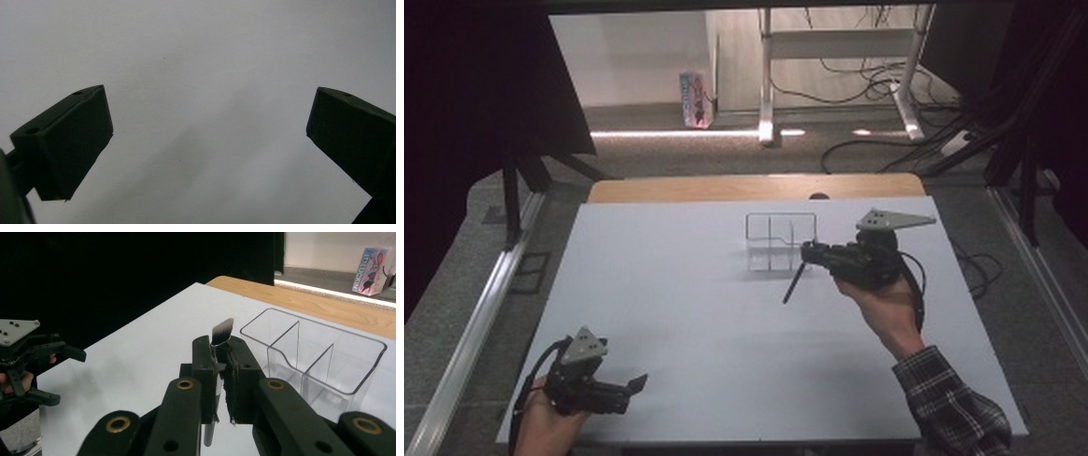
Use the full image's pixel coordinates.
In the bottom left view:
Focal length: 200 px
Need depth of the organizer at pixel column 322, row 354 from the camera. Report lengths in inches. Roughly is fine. Depth: 9 in.
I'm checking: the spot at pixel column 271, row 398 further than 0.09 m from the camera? no
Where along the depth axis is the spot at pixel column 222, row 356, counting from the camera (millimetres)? Estimated at 93 mm.
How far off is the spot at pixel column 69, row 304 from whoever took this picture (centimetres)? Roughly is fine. That's 108 cm.
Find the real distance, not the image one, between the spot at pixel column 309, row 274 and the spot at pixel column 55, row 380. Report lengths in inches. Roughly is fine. Somewhere around 75 in.
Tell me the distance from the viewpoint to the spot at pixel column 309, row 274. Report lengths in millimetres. Looks like 1710 mm.
